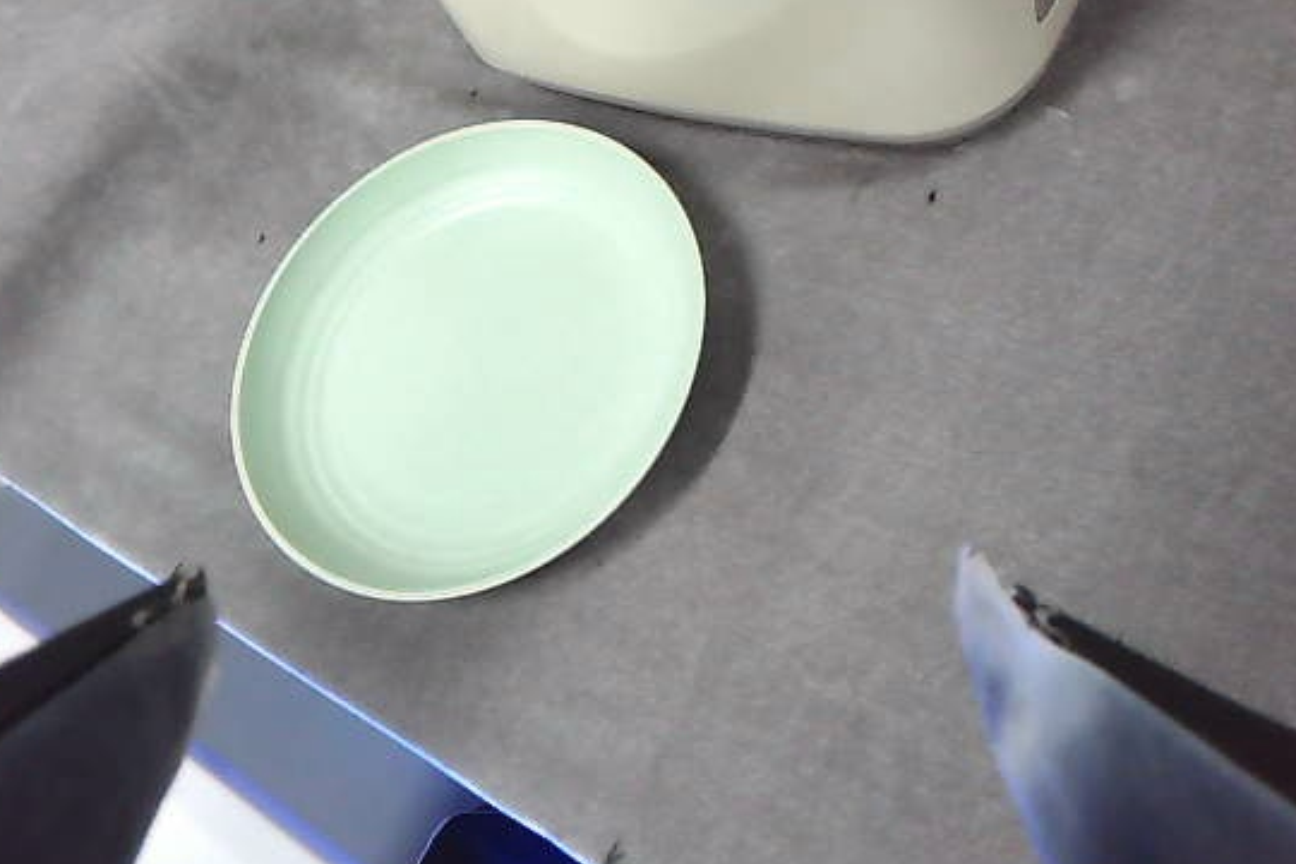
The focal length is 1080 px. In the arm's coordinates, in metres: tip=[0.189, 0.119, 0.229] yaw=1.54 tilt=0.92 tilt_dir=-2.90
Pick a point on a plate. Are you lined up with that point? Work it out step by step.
Plate: at (471, 358)
Where the gripper would land if it went straight down: (838, 823)
Error right in the image ~ -0.126 m
Error up in the image ~ 0.174 m
Image right, in the arm's axes = (cos(yaw), sin(yaw)) = (cos(1.54), sin(1.54)) = (0.031, 1.000)
Image up, in the arm's axes = (-sin(yaw), cos(yaw)) = (-1.000, 0.031)
Move = error right * image right + error up * image up = -0.126 * (0.031, 1.000) + 0.174 * (-1.000, 0.031) = (-0.178, -0.121) m
New position = tip + move = (0.189, 0.119) + (-0.178, -0.121) = (0.011, -0.002) m
Length of the move = sqrt((-0.178)**2 + (-0.121)**2) = 0.215 m
Lined up (within 0.02 m)? 0.215 >= 0.02, so no
